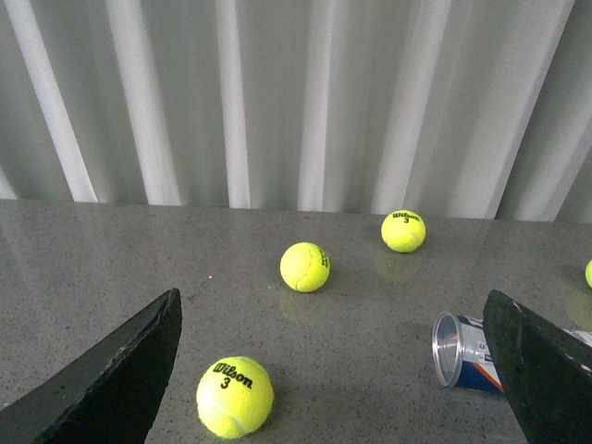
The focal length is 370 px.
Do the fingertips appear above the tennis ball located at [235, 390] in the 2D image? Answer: yes
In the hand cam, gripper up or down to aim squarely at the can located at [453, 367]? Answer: down
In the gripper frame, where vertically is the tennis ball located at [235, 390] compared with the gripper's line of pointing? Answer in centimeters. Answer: down: 20.5 cm
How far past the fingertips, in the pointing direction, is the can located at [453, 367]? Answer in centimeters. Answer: 17.0 cm
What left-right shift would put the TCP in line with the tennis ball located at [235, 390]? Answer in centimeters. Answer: left: 5.9 cm
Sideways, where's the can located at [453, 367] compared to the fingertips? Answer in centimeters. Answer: right: 15.0 cm
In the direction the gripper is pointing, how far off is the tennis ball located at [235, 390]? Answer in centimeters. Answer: 12.2 cm
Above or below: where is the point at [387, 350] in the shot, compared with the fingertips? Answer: below
